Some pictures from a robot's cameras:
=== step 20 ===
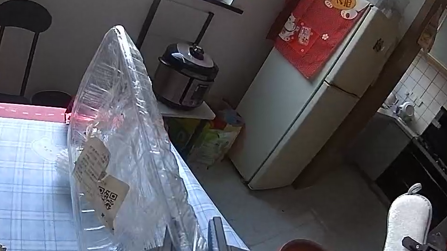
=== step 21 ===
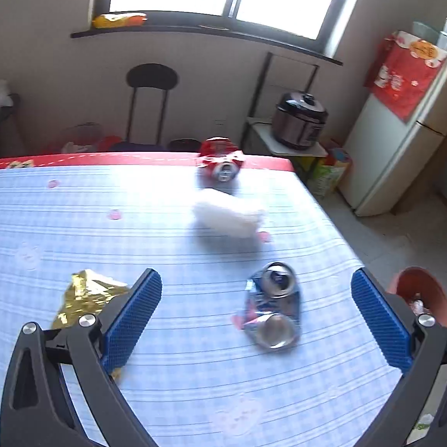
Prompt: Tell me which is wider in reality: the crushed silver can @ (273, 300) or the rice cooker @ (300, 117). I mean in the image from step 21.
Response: The rice cooker.

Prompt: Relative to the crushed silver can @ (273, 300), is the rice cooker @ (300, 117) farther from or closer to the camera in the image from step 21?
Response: Farther.

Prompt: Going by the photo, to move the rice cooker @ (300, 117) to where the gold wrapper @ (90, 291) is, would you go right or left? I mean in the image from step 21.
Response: Left.

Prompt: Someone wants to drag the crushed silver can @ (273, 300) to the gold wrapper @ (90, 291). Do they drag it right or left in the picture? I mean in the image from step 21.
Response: Left.

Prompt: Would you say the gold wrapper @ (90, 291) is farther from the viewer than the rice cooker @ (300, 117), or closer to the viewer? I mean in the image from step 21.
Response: Closer.

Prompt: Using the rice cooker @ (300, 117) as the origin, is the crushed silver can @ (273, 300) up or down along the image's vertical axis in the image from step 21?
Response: Down.

